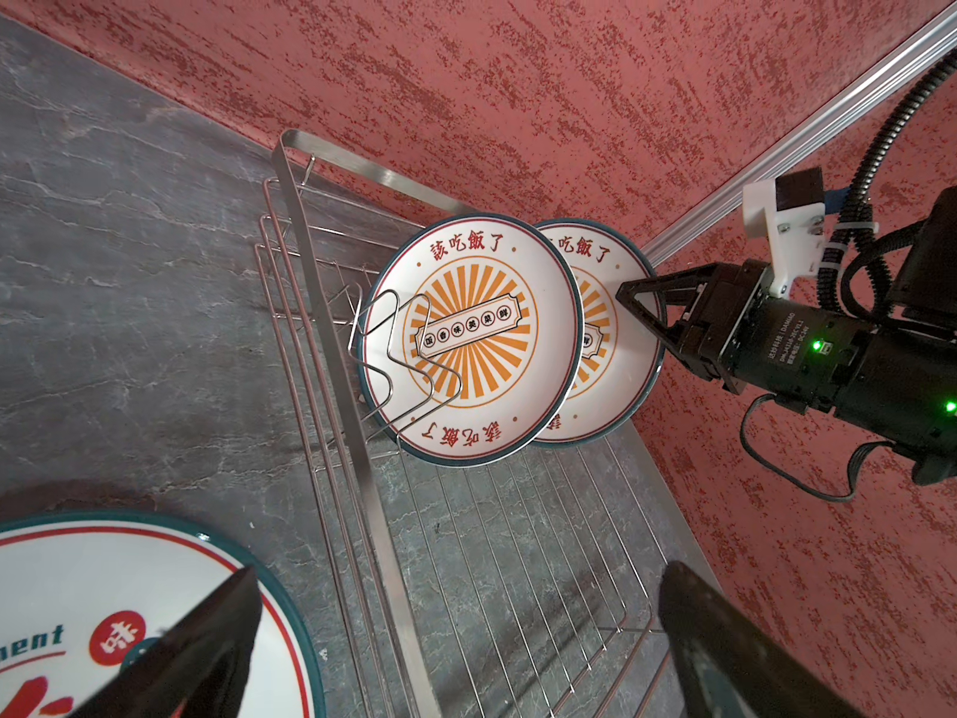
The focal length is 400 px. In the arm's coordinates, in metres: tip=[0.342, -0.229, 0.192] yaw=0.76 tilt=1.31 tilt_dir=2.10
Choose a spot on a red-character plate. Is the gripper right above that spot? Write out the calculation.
Red-character plate: at (15, 621)
Going straight down, the gripper lands at: (210, 685)
Error right in the image ≈ -0.081 m
Error up in the image ≈ 0.012 m
Image right, in the arm's axes = (cos(yaw), sin(yaw)) = (cos(0.76), sin(0.76)) = (0.725, 0.689)
Image up, in the arm's axes = (-sin(yaw), cos(yaw)) = (-0.689, 0.725)
Move = error right × image right + error up × image up = -0.081 × (0.725, 0.689) + 0.012 × (-0.689, 0.725) = (-0.067, -0.047) m
Target = tip + move = (0.342, -0.229) + (-0.067, -0.047) = (0.275, -0.276) m
Distance to move = √((-0.067)² + (-0.047)²) = 0.082 m
Lined up (within 0.02 m)? 0.082 ≥ 0.02, so no
